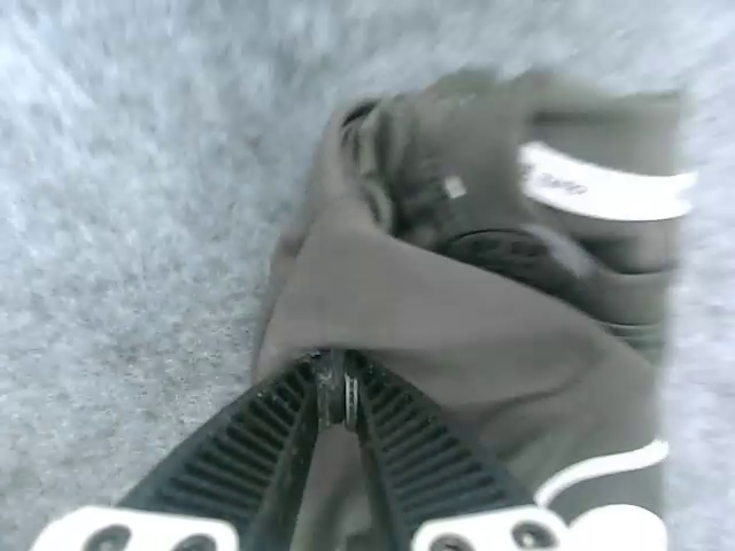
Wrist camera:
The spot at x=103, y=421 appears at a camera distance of 14.5cm.
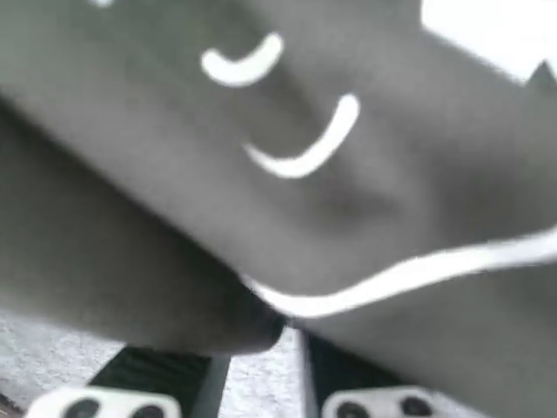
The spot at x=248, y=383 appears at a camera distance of 16.9cm.
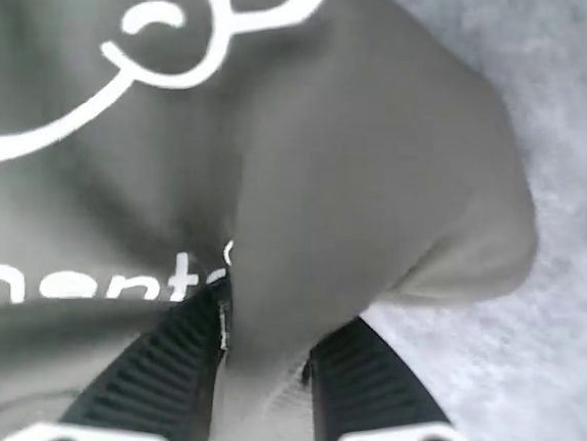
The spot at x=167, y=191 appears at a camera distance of 11.8cm.
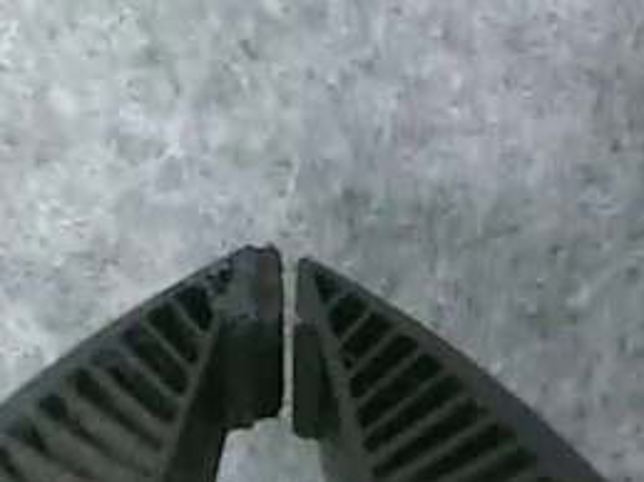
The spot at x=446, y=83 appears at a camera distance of 14.0cm.
